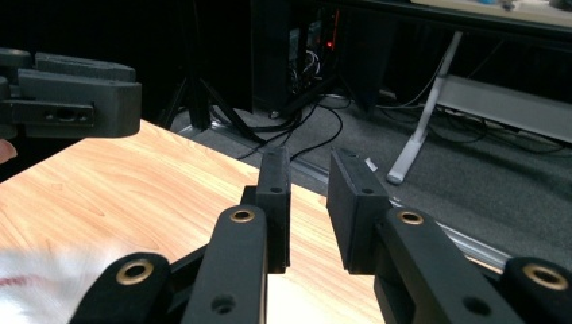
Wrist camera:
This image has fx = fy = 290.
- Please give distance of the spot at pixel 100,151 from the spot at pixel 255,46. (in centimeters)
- I'd say 113.0 cm.
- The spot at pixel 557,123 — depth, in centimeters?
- 117.6 cm.
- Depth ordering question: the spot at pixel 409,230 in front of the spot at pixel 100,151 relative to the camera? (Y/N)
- Y
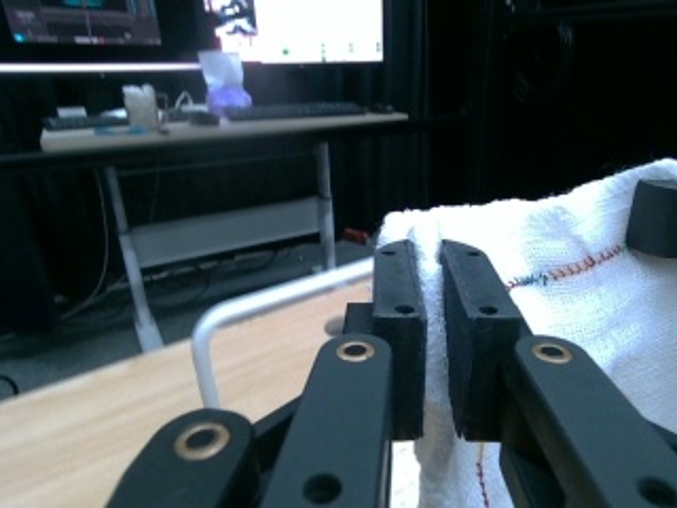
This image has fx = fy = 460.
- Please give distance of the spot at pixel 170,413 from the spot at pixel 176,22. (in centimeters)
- I'd say 137.3 cm.
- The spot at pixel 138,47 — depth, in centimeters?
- 142.2 cm.
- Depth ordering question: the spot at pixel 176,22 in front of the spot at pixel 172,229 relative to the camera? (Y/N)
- Y
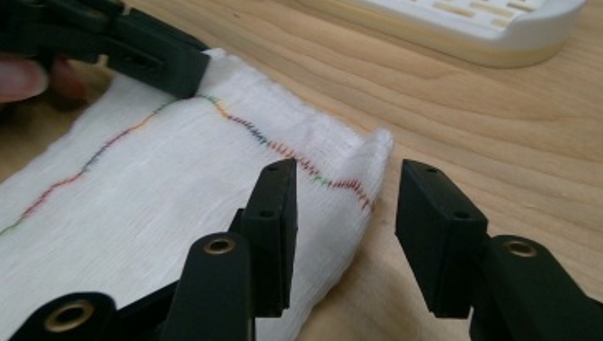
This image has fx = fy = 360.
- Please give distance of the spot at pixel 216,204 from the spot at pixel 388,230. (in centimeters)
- I'd say 6.2 cm.
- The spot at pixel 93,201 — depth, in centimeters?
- 15.1 cm.
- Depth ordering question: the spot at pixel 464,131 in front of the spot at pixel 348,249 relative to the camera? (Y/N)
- N
